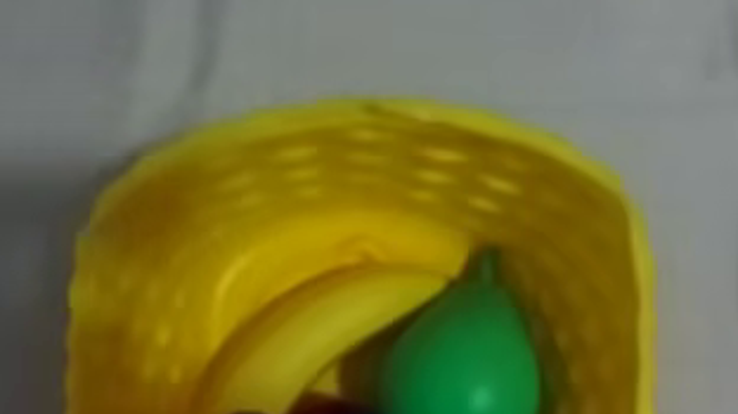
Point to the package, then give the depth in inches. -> package not found
How far is point (x=400, y=27) to the green toy pear at (x=460, y=382)? -> 6.5 inches
Find the yellow latticed basket and give the pixel. -> (x=117, y=344)
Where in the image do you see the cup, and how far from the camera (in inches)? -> not visible
Camera-to-point (x=332, y=138) range? -> 11.8 inches
